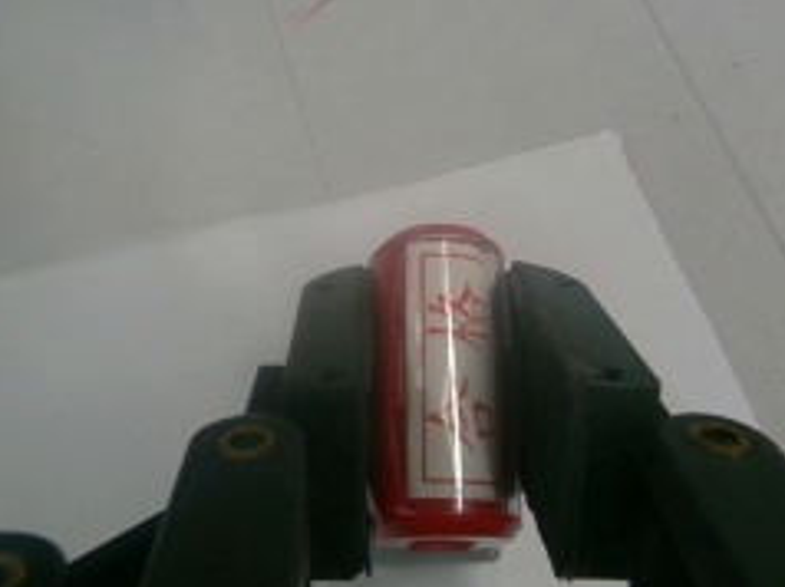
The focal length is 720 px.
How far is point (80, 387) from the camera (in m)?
0.14
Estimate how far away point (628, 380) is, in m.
0.07
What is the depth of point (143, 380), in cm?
14.1
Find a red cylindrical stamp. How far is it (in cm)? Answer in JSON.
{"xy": [440, 489], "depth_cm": 8.2}
